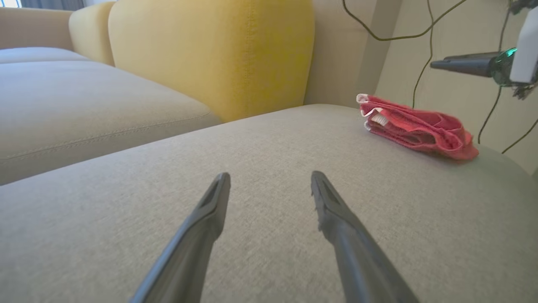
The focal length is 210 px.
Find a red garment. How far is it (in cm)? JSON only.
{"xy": [428, 131], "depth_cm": 25.9}
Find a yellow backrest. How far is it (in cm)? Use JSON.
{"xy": [223, 49], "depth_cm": 52.2}
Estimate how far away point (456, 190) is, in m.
0.22
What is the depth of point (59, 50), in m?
1.43
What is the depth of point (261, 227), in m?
0.14
